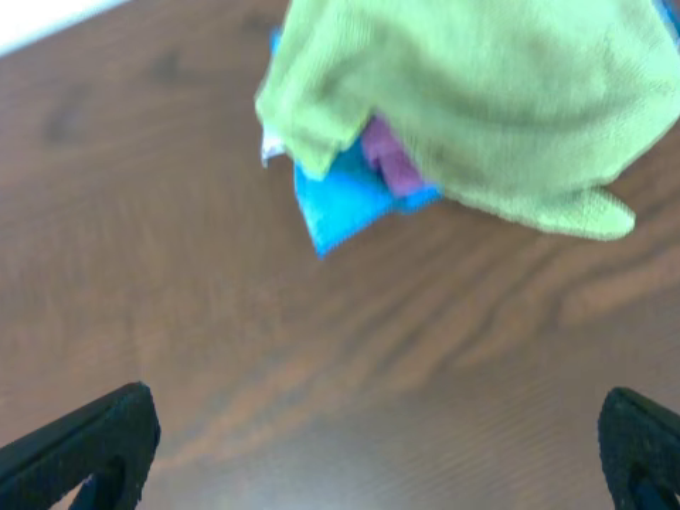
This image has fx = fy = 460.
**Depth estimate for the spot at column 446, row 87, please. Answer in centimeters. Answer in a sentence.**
Looking through the camera, the spot at column 446, row 87 is about 23.1 centimeters away.

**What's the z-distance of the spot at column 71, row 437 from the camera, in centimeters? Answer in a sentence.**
Measured from the camera, the spot at column 71, row 437 is 7.4 centimeters away.

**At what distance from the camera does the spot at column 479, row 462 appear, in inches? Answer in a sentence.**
The depth of the spot at column 479, row 462 is 9.8 inches.

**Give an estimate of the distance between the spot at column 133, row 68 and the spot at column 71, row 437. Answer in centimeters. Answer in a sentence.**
Going straight from the spot at column 133, row 68 to the spot at column 71, row 437 covers 34.7 centimeters.

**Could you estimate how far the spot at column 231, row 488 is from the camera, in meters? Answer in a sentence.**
In this image, the depth of the spot at column 231, row 488 is roughly 0.275 meters.

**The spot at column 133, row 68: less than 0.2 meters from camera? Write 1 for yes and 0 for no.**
0

